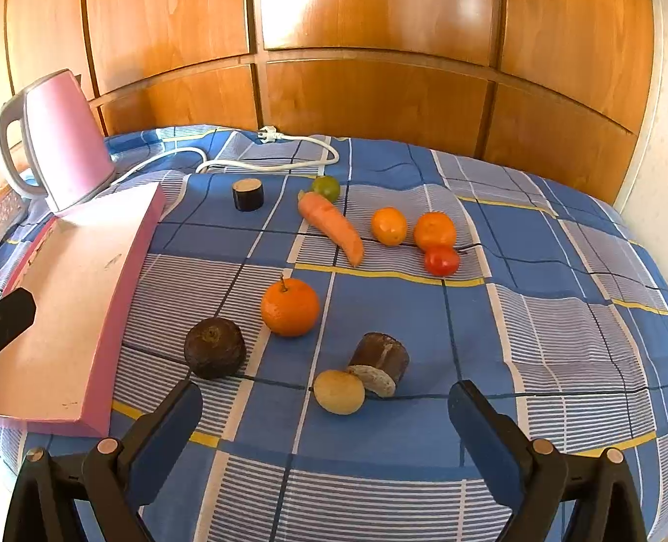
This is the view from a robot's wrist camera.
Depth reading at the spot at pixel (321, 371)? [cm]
17.8 centimetres
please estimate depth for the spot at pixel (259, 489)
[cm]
12.0 centimetres
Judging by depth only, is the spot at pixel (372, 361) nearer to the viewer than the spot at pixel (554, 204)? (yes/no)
Yes
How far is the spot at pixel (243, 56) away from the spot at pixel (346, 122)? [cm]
21.5 centimetres
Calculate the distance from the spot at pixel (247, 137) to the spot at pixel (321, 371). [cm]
43.3 centimetres
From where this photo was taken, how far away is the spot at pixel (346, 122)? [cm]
46.4 centimetres
